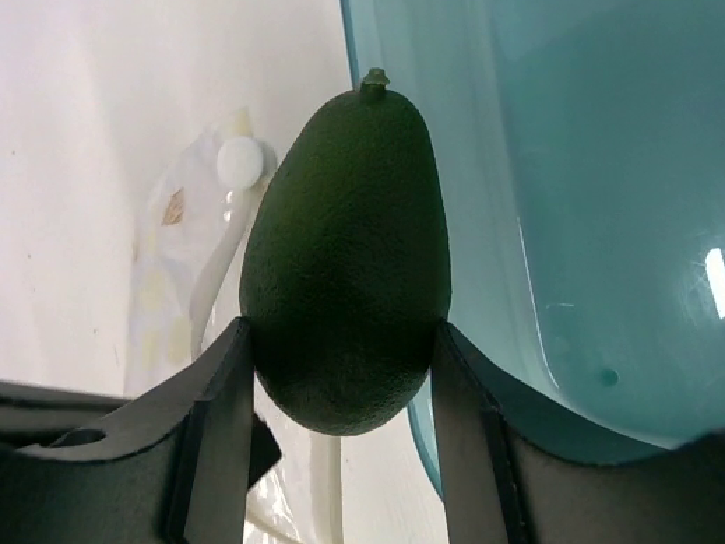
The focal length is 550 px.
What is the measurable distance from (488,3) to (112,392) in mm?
392

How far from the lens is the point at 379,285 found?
0.126 meters

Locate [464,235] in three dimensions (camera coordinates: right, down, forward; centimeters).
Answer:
(5.1, -1.8, 27.6)

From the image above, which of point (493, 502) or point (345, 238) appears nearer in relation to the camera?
point (493, 502)

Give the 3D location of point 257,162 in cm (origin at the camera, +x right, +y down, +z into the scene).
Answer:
(-6.5, -6.7, 33.6)

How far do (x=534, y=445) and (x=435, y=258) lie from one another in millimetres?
69

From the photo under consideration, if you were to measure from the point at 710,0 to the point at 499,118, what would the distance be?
0.300 ft

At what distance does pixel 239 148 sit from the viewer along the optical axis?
342 millimetres

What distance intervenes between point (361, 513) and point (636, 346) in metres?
0.188

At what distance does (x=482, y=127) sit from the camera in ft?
0.867

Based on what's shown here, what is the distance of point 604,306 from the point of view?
24.8 cm

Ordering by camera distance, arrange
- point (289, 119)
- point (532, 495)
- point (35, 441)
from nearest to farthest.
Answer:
point (532, 495)
point (35, 441)
point (289, 119)

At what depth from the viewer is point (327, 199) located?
12.3cm

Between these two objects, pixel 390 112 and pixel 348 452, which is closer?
pixel 390 112

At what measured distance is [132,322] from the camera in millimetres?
417

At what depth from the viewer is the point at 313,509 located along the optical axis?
344mm

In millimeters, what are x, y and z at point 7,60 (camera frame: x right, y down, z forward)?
(-308, -183, 461)

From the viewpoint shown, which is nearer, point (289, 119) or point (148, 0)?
point (289, 119)

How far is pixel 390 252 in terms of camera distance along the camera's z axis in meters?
0.126

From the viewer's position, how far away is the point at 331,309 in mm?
126

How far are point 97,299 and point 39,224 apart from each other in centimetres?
9.6

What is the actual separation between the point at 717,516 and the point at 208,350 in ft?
0.327

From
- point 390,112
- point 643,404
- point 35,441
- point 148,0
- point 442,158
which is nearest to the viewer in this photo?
point 35,441
